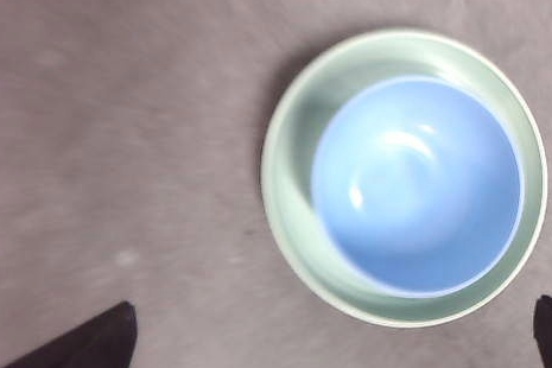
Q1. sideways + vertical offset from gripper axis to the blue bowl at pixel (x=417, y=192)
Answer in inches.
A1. right: 2.2 inches, down: 2.7 inches

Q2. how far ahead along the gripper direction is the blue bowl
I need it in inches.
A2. 10.0 inches

